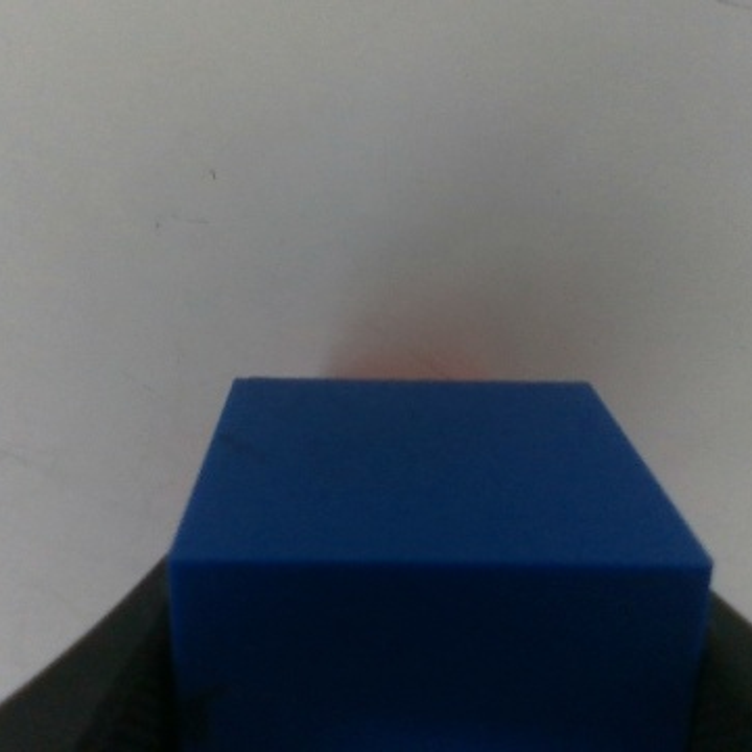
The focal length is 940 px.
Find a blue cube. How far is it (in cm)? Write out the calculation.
Position in the image: (433, 554)
Edge pixels: (170, 565), (711, 565)
Span in the image = 711 - 170 = 541 px
Real span ≈ 5.7 cm
Distance = focal length · real span / span in the image = 940 · 5.7 / 541 = 9.9 cm
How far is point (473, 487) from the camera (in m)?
0.12
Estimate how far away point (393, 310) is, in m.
0.25
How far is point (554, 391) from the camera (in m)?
0.17
